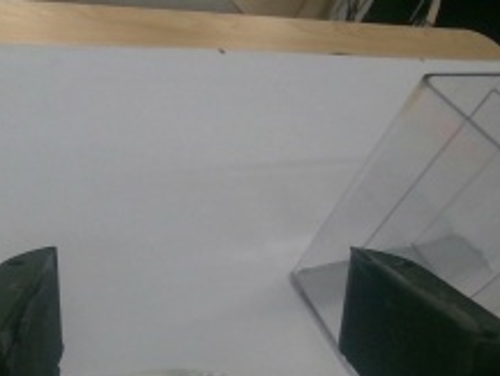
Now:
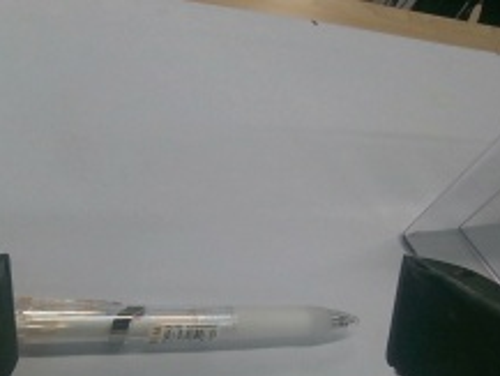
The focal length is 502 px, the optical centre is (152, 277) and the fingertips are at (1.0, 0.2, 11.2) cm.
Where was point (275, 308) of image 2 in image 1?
[132, 375]
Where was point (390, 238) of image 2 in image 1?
[279, 278]
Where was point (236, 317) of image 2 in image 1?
out of view
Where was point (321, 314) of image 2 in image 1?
out of view
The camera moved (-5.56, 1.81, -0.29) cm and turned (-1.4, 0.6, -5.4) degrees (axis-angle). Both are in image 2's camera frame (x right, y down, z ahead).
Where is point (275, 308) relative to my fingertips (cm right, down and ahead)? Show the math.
In image 1: (132, 375)
Lens distortion: small
Corrected for the turn = (132, 375) rotated by (1.4, -0.6, 5.4) degrees = (118, 360)
Parallax in x = 118 - 275 = -157 px
Pixels from centre = 118 - 152 = -34 px
Depth = (focal length × move right - pixels from centre × move ahead) / parallax = (502 × (-5.56) - (-34) × (-0.29)) / (-157) = (-2791.12 - 9.86) / (-157) = -2800.98 / (-157) = 17.8 cm
Right of the camera = (x - centre x) × depth / focal length = (275 - 152) × 17.8 / 502 = 4.4 cm
Down from the camera = (y - centre y) × depth / focal length = (308 - 277) × 17.8 / 502 = 1.1 cm
From the fingertips = (right, down, depth) - fingertips = (4.4, 1.1, 17.8) - (1.0, 0.2, 11.2) = (3.4, 0.9, 6.6) cm
Between the fingers? no
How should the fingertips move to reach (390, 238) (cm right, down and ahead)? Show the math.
In image 1: (279, 278)
Lens distortion: small
Corrected for the turn = (279, 278) rotated by (1.4, -0.6, 5.4) degrees = (273, 277)
Parallax in x = 273 - 390 = -117 px
Pixels from centre = 273 - 152 = 121 px
Depth = (focal length × move right - pixels from centre × move ahead) / parallax = (502 × (-5.56) - 121 × (-0.29)) / (-117) = (-2791.12 - (-35.09)) / (-117) = -2756.03 / (-117) = 23.6 cm
Right of the camera = (x - centre x) × depth / focal length = (390 - 152) × 23.6 / 502 = 11.2 cm
Down from the camera = (y - centre y) × depth / focal length = (238 - 277) × 23.6 / 502 = -1.8 cm
From the fingertips = (right, down, depth) - fingertips = (11.2, -1.8, 23.6) - (1.0, 0.2, 11.2) = (10.2, -2.0, 12.4) cm
Between the fingers? no
